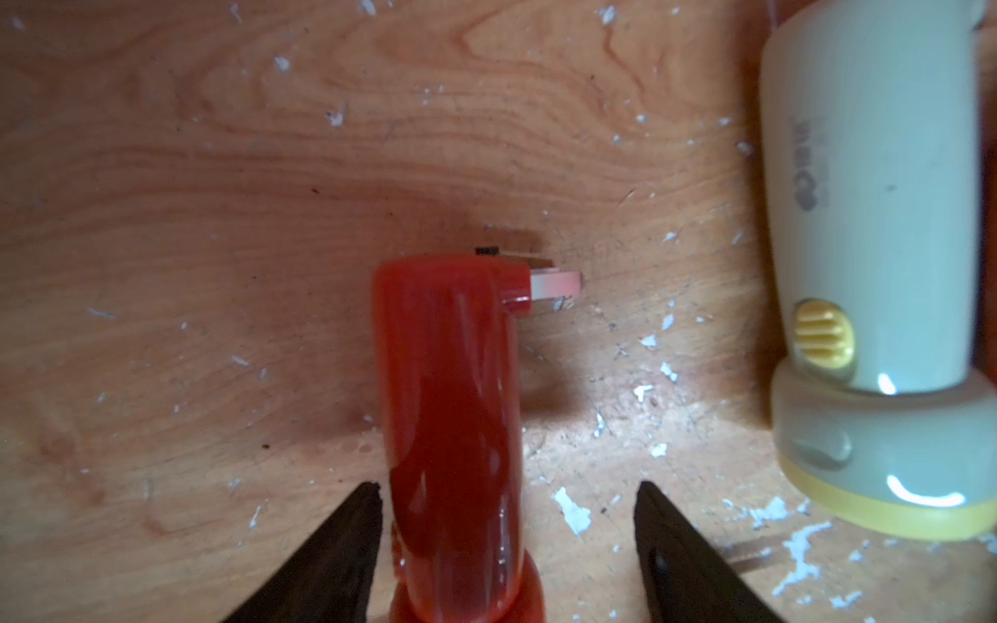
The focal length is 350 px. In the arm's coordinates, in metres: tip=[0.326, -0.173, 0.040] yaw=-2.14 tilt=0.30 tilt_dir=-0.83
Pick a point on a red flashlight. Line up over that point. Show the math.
Red flashlight: at (447, 403)
Where the gripper would land: (505, 498)
Gap right in the image ≈ -0.013 m
Gap up in the image ≈ 0.032 m
Image right, in the arm's axes = (cos(yaw), sin(yaw)) = (cos(-2.14), sin(-2.14)) = (-0.539, -0.842)
Image up, in the arm's axes = (-sin(yaw), cos(yaw)) = (0.842, -0.539)
Move = gap right * image right + gap up * image up = -0.013 * (-0.539, -0.842) + 0.032 * (0.842, -0.539) = (0.034, -0.006) m
Target = tip + move = (0.326, -0.173) + (0.034, -0.006) = (0.360, -0.179) m
Distance to move = sqrt(0.034^2 + (-0.006)^2) = 0.035 m
Already lined up (within 0.02 m)? 0.035 >= 0.02, so no
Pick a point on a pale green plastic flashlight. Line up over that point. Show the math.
Pale green plastic flashlight: at (873, 242)
Where the gripper would land: (505, 498)
Gap right in the image ≈ 0.087 m
Gap up in the image ≈ 0.064 m
Image right, in the arm's axes = (cos(yaw), sin(yaw)) = (cos(-2.14), sin(-2.14)) = (-0.539, -0.842)
Image up, in the arm's axes = (-sin(yaw), cos(yaw)) = (0.842, -0.539)
Move = gap right * image right + gap up * image up = 0.087 * (-0.539, -0.842) + 0.064 * (0.842, -0.539) = (0.007, -0.108) m
Target = tip + move = (0.326, -0.173) + (0.007, -0.108) = (0.333, -0.281) m
Distance to move = sqrt(0.007^2 + (-0.108)^2) = 0.108 m
Already lined up (within 0.02 m)? 0.108 >= 0.02, so no
